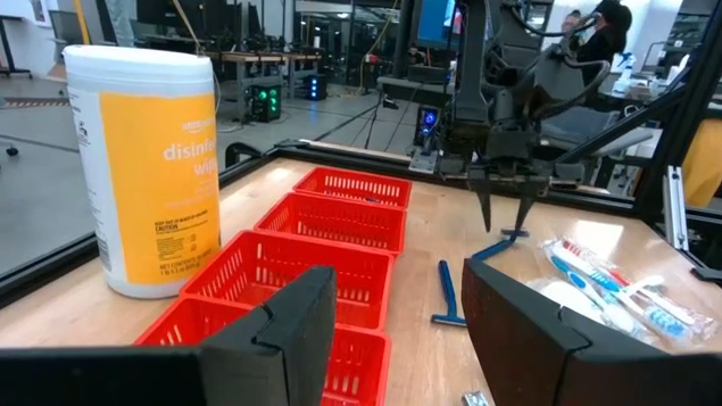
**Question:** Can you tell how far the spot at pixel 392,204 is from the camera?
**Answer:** 21.1 in, roughly.

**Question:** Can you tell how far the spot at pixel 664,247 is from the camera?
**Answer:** 22.6 in, roughly.

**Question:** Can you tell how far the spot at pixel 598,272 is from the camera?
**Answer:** 17.9 in, roughly.

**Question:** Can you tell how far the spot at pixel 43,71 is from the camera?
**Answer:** 173.4 in, roughly.

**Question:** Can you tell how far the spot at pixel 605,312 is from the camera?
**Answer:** 15.1 in, roughly.

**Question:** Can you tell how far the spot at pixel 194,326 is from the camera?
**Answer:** 10.2 in, roughly.

